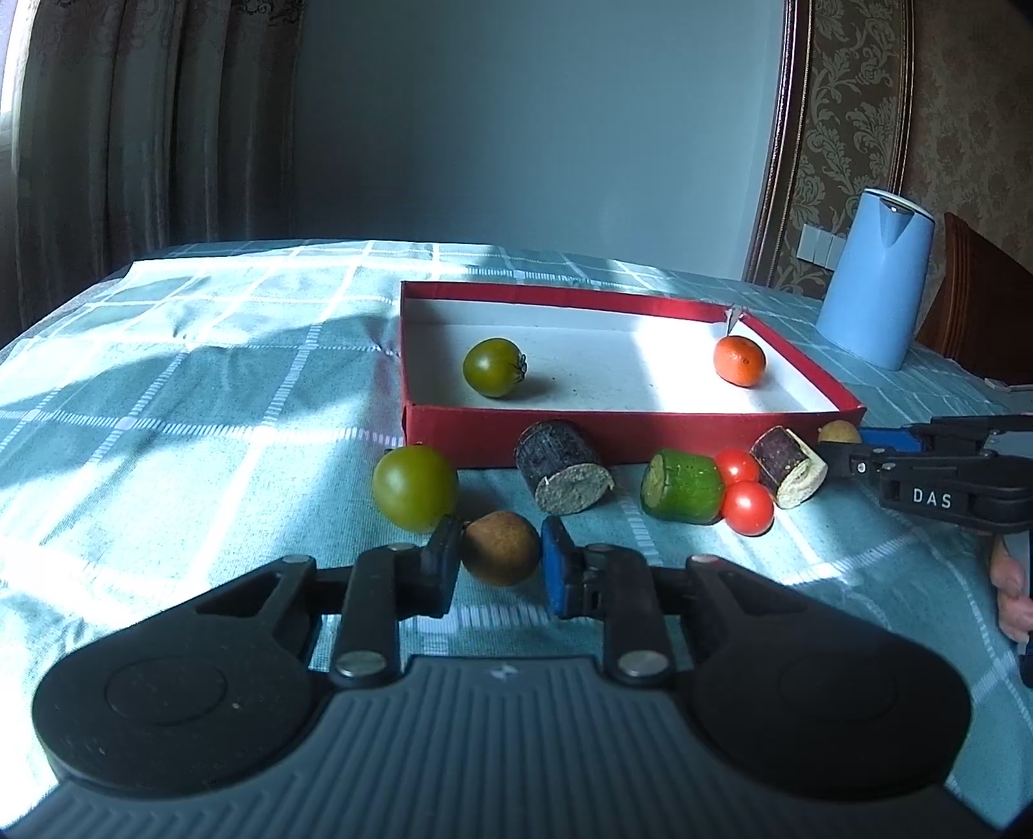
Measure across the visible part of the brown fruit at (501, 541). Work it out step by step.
True size ≈ 2.4 cm
Edge pixels: (501, 510), (501, 586)
Apparent size = 586 - 510 = 76 px
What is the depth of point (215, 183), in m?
0.797
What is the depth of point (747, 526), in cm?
19.9
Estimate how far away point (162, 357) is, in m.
0.275
